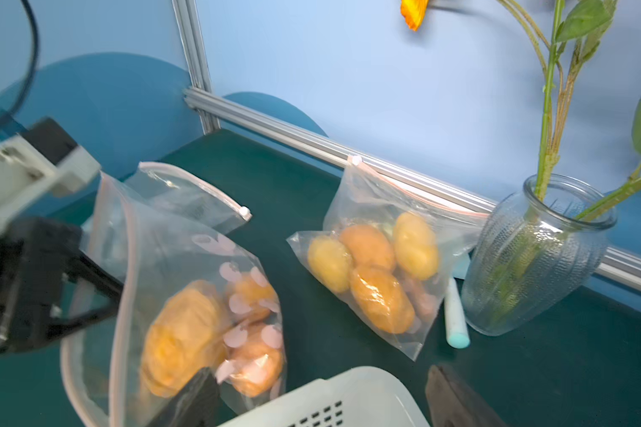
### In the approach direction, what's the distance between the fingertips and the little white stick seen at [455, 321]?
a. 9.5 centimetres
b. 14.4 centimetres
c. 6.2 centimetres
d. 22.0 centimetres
d.

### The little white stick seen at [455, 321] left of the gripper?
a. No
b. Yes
a.

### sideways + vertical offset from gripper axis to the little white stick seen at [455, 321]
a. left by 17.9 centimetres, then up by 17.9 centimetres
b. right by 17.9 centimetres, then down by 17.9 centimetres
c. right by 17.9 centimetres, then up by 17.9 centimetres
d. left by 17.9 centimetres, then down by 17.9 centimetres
b.

